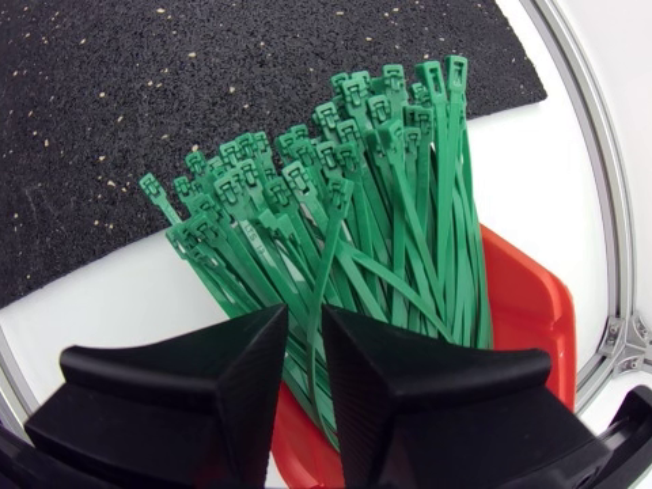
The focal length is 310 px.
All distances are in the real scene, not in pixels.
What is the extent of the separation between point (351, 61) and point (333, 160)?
4.90 inches

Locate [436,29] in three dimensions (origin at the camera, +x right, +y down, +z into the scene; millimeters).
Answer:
(99, -183, 206)

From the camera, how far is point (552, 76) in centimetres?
25.3

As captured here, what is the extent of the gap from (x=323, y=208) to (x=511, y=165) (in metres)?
0.22

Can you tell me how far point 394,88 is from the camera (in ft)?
0.35

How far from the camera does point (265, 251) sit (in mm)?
120

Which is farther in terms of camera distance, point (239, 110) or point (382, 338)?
point (239, 110)

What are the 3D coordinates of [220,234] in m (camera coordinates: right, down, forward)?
(-0.040, -0.004, 0.113)

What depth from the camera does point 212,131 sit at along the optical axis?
17.9 centimetres

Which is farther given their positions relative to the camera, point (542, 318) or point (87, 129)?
point (87, 129)

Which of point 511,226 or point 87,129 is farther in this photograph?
point 511,226

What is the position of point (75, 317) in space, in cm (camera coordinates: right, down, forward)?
(-18.7, 5.8, 17.1)

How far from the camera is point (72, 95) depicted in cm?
15.3

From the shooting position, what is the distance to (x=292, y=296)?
123 millimetres

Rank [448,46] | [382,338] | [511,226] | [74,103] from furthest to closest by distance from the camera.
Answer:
[511,226] → [448,46] → [74,103] → [382,338]

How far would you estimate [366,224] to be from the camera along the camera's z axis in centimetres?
12.4

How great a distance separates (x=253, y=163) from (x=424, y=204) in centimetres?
7.3

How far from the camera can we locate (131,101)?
0.542 feet

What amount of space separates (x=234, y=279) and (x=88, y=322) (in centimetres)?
15.3

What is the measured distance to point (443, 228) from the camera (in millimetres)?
129

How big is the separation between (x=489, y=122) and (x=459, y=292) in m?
0.17

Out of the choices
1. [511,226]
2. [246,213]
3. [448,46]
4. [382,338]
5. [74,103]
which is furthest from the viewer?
[511,226]

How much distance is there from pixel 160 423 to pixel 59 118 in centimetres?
24.3
